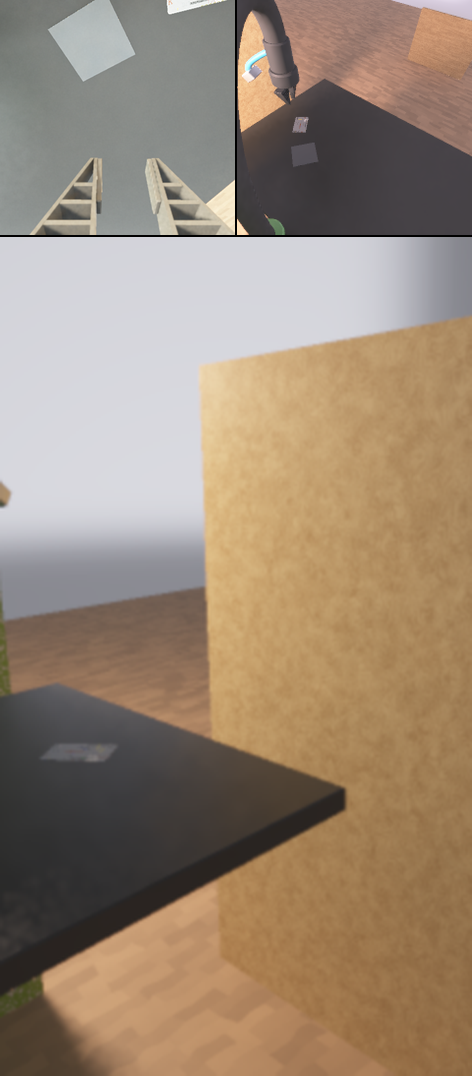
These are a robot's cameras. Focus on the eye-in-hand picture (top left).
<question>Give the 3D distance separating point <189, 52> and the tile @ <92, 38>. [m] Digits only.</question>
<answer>0.141</answer>
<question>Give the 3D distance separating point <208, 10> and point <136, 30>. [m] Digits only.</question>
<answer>0.096</answer>
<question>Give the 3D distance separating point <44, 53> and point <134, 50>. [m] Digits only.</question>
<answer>0.129</answer>
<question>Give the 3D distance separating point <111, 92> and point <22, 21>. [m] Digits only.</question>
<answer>0.161</answer>
